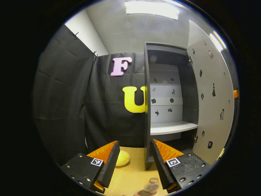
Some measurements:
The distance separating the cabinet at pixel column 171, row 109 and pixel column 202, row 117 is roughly 31.6 cm.
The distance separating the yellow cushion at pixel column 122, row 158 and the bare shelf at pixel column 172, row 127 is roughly 42.1 cm.
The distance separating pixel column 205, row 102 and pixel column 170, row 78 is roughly 43.9 cm.
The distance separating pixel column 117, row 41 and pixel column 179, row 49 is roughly 239.1 cm.
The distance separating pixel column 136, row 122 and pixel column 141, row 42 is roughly 252.9 cm.
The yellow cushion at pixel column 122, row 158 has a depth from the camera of 46.7 cm.
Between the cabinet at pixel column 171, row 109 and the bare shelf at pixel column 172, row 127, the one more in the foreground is the bare shelf.
